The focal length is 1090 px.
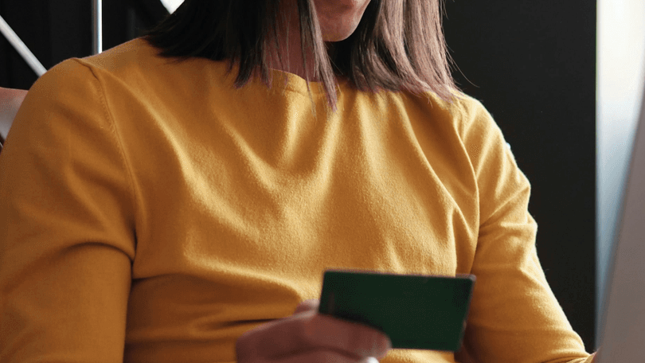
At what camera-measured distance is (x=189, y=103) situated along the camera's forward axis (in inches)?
41.0

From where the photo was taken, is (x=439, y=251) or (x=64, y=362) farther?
(x=439, y=251)

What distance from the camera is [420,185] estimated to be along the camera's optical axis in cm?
112

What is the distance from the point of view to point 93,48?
1.51 m

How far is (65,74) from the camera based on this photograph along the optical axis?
3.24 feet

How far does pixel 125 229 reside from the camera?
946mm

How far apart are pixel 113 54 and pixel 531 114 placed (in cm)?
137

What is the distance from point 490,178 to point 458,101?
10 centimetres

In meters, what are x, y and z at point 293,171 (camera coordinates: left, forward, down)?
(0.03, 1.04, -0.01)

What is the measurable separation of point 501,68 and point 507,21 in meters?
0.10

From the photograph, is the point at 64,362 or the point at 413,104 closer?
the point at 64,362

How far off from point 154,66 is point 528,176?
4.42ft

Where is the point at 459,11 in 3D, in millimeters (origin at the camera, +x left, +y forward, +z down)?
(-294, 2330, -367)

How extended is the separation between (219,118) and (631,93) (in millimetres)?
1926

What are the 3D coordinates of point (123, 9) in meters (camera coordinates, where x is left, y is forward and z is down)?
(0.52, 2.89, -0.45)

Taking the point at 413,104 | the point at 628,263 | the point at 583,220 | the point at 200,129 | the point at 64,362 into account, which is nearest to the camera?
the point at 628,263

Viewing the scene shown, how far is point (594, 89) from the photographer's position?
2.20m

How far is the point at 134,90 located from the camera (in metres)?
1.01

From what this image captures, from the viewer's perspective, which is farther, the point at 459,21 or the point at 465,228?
the point at 459,21

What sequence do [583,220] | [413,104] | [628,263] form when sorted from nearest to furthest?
[628,263] < [413,104] < [583,220]

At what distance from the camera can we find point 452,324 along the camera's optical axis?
1.74ft

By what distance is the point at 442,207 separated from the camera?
1.11 meters

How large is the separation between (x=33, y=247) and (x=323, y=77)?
359 mm
